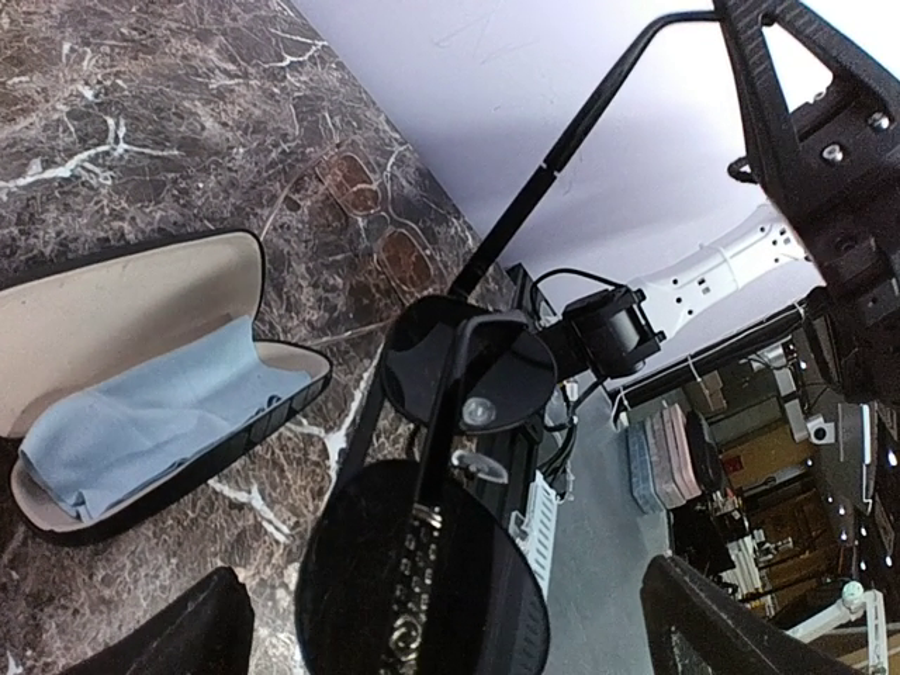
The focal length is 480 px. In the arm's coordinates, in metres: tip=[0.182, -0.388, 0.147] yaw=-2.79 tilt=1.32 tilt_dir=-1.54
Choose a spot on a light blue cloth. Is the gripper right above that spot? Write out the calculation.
Light blue cloth: pixel (101, 443)
Where the gripper would land: (449, 595)
Offset right in the picture ≈ -0.061 m
Offset up in the picture ≈ 0.047 m
Picture right, in the arm's axes = (cos(yaw), sin(yaw)) = (cos(-2.79), sin(-2.79)) = (-0.939, -0.344)
Picture up, in the arm's axes = (-sin(yaw), cos(yaw)) = (0.344, -0.939)
Move = offset right × picture right + offset up × picture up = -0.061 × (-0.939, -0.344) + 0.047 × (0.344, -0.939) = (0.073, -0.023) m
New position = tip + move = (0.182, -0.388) + (0.073, -0.023) = (0.255, -0.411) m
Distance to move = √(0.073² + (-0.023)²) = 0.077 m
Lined up (within 0.02 m)? 0.077 ≥ 0.02, so no
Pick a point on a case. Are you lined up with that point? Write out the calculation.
Case: pixel (82, 319)
Where the gripper would land: (449, 595)
Offset right in the picture ≈ -0.090 m
Offset up in the picture ≈ 0.086 m
Picture right, in the arm's axes = (cos(yaw), sin(yaw)) = (cos(-2.79), sin(-2.79)) = (-0.939, -0.344)
Picture up, in the arm's axes = (-sin(yaw), cos(yaw)) = (0.344, -0.939)
Move = offset right × picture right + offset up × picture up = -0.090 × (-0.939, -0.344) + 0.086 × (0.344, -0.939) = (0.114, -0.050) m
New position = tip + move = (0.182, -0.388) + (0.114, -0.050) = (0.296, -0.438) m
Distance to move = √(0.114² + (-0.050)²) = 0.124 m
Lined up (within 0.02 m)? 0.124 ≥ 0.02, so no
